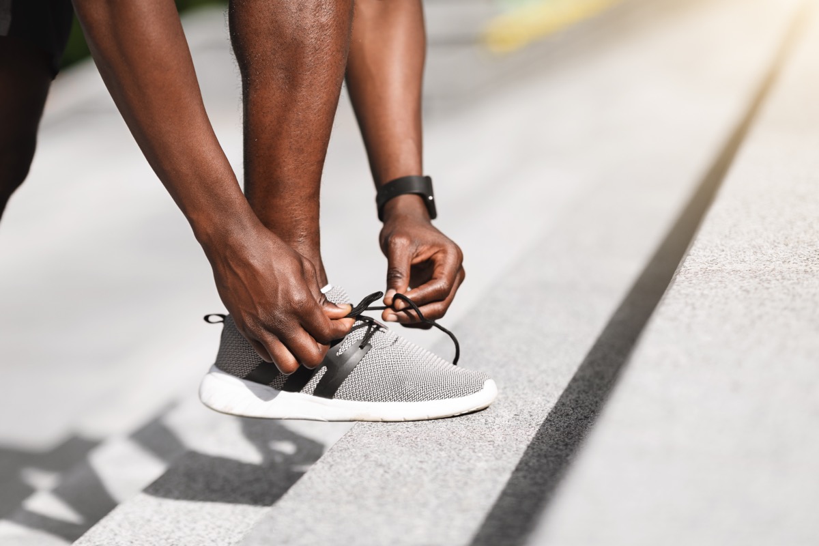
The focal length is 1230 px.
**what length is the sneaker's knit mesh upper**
approx. 0.27 meters

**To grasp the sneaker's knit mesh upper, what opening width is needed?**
approx. 0.11 meters

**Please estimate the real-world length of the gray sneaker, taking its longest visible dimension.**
approx. 0.29 meters

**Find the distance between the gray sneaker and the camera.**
approx. 1.22 meters

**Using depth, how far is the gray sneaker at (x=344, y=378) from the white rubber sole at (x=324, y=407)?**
approx. 0.04 meters

